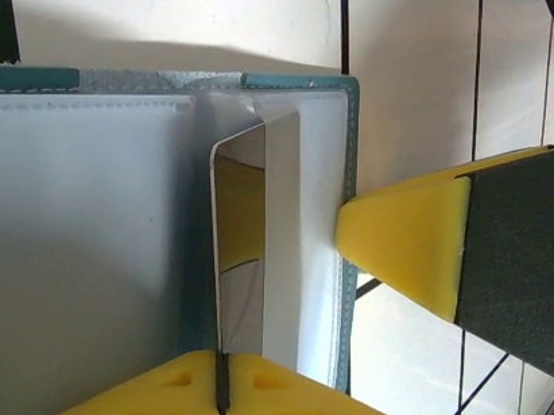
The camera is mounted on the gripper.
<question>Distance of the spot at x=62, y=396 from the lens (inches)?</question>
<answer>2.8 inches, roughly.</answer>
<question>Is the distance from the camera to the thin shiny credit card at x=245, y=237 smaller than the distance from the camera to the spot at x=159, y=344?</question>
<answer>no</answer>
<question>distance camera the spot at x=522, y=262
Measure in inches.</question>
<answer>The depth is 5.1 inches.</answer>
